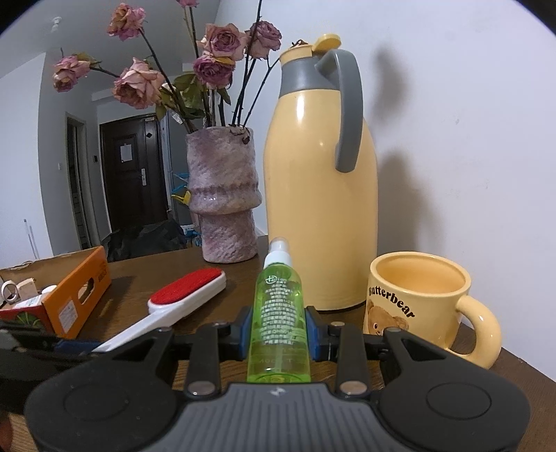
what depth is the point at x=461, y=99 at
Options: 22.2 centimetres | 40.5 centimetres
22.2 centimetres
Which is closer to where the photo was taken from, the point at x=298, y=304 or the point at x=168, y=103?
Options: the point at x=298, y=304 | the point at x=168, y=103
the point at x=298, y=304
Farther one, the point at x=113, y=175 or the point at x=308, y=210?
Options: the point at x=308, y=210 | the point at x=113, y=175
the point at x=113, y=175
The point at x=148, y=375 is how far from the camera?
Options: 5.7 centimetres | 10.6 centimetres | 3.1 centimetres
5.7 centimetres
Checking: how far is the point at x=127, y=211 from my camera right now?
Options: 409.9 centimetres | 582.1 centimetres
409.9 centimetres
